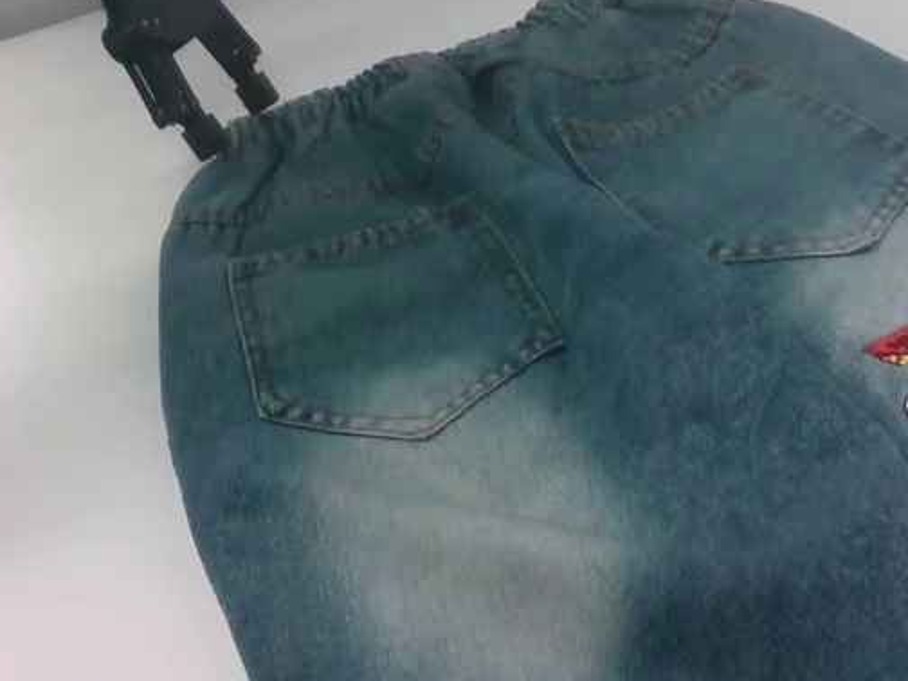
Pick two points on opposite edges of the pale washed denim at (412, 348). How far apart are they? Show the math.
Real size ≈ 26.6 cm
Opposite edges: (163, 348), (863, 348)
Size in the image = 863 − 163 = 700 px
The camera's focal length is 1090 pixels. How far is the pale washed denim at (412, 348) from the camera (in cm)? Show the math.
Distance = focal length × real size ÷ size in the image = 1090 × 26.6 ÷ 700 = 41.4 cm
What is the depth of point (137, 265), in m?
0.524
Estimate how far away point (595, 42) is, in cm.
58.5
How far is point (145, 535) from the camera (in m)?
0.382
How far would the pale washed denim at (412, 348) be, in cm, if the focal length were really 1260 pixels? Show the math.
Distance = focal length × real size ÷ size in the image = 1260 × 26.6 ÷ 700 = 47.9 cm
